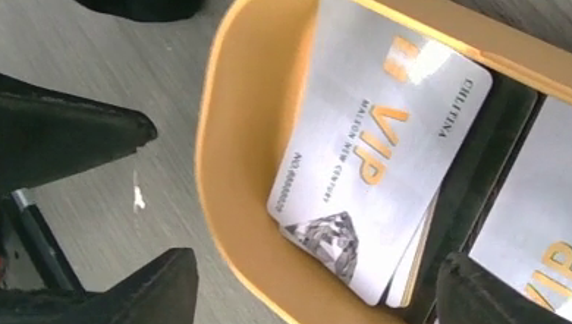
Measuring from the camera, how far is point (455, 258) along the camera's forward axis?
0.437 ft

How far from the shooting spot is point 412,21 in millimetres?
142

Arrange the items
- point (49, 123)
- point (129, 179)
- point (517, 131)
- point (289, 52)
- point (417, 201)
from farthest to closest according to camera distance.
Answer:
point (129, 179) > point (49, 123) > point (289, 52) > point (417, 201) > point (517, 131)

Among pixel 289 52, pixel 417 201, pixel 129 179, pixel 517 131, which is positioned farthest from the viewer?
pixel 129 179

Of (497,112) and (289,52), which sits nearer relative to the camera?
(497,112)

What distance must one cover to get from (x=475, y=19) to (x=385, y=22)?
2.9cm

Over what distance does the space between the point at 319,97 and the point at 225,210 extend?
0.051m

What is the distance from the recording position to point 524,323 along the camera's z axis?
9.3cm

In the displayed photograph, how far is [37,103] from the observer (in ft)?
0.729

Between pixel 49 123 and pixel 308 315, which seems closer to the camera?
pixel 308 315

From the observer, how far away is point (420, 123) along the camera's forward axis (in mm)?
174

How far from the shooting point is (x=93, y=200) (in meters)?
0.355

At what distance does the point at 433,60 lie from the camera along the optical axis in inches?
6.58

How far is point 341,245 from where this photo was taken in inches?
8.06

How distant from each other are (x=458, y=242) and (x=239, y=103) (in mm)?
83

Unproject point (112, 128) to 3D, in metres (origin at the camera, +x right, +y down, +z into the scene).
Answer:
(-0.062, -0.012, 0.231)

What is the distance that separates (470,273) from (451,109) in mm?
58

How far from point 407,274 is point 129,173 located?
0.179 meters

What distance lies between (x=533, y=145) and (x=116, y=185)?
23.4 cm

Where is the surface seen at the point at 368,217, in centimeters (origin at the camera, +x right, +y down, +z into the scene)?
(2.6, 1.7, 19.4)

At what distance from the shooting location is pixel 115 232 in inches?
13.61

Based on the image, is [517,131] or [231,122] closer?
[517,131]

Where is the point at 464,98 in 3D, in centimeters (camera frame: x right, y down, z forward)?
(4.6, -1.6, 16.3)
